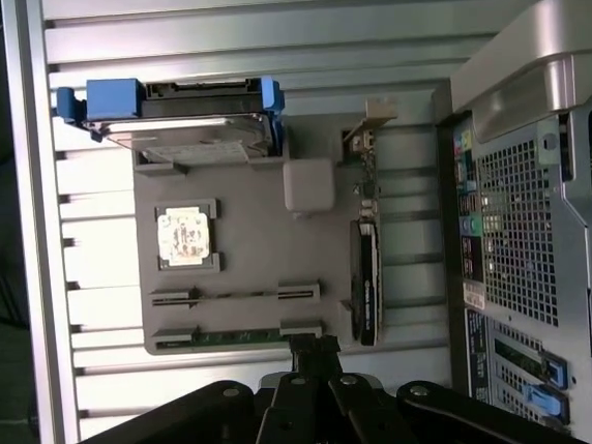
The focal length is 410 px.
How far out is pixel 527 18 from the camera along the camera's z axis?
0.218 metres

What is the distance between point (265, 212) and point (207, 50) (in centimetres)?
15.8

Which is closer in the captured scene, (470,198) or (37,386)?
(470,198)

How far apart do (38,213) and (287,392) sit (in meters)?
0.364

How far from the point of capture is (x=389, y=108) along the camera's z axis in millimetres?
247

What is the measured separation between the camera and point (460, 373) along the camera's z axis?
0.358 metres

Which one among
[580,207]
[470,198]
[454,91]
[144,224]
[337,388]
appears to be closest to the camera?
[337,388]

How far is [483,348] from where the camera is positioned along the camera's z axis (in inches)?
14.07

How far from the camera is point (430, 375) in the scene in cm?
37.3

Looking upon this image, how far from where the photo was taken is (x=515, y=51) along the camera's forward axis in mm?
229

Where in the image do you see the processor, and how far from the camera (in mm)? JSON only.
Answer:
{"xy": [185, 235], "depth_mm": 348}

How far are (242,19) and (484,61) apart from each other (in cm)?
21.8

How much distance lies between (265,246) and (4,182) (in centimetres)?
114.7

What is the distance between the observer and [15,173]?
1.156 m

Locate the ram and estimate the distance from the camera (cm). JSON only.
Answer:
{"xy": [234, 296], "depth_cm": 35.6}

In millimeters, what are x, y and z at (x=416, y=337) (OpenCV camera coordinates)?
(111, 107, 374)

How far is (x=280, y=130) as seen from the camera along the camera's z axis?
315 millimetres

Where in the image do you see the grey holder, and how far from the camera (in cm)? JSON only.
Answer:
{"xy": [264, 243], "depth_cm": 36.1}

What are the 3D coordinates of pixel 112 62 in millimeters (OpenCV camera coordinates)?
(-168, -146, 371)

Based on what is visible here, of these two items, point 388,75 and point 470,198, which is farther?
point 388,75
